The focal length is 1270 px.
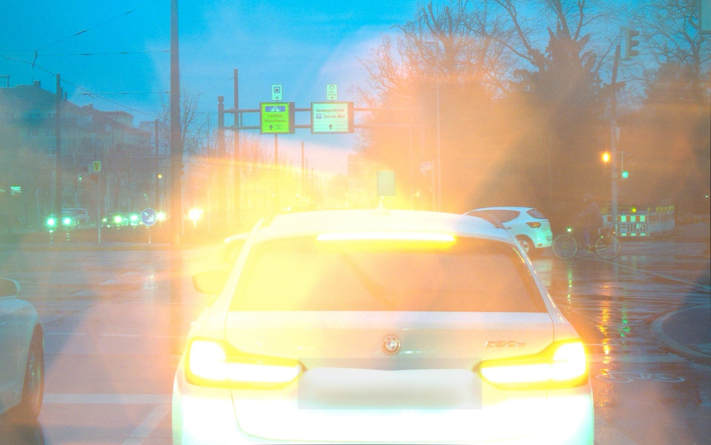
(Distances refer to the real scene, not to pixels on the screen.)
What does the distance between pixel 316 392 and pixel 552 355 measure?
92cm

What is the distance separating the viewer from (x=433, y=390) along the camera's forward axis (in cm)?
486

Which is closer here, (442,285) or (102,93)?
(442,285)

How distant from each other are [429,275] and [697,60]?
1244 cm

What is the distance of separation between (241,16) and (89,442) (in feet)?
213

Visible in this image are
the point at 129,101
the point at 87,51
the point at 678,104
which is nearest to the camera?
the point at 678,104

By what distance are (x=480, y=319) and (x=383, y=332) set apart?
1.23 ft

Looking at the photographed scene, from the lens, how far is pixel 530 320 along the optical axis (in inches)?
192

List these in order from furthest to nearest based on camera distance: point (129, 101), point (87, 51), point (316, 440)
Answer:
point (87, 51) → point (129, 101) → point (316, 440)

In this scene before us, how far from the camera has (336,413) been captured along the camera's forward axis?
485 centimetres

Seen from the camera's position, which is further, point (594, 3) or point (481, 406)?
point (594, 3)

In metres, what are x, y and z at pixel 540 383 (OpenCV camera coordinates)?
(0.73, 0.64, 4.91)

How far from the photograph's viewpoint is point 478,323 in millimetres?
4880

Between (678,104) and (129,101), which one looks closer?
(678,104)

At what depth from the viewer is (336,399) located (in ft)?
15.9

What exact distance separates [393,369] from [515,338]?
493 mm

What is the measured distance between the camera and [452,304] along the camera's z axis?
16.0 ft

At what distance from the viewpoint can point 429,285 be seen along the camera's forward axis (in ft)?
16.2

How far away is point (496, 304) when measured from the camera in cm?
494

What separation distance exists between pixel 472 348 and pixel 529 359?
0.22 meters

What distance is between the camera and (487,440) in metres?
4.85

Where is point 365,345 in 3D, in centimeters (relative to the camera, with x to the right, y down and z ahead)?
(5, 48, 485)

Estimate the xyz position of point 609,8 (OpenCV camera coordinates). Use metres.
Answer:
(3.35, -2.72, 16.59)
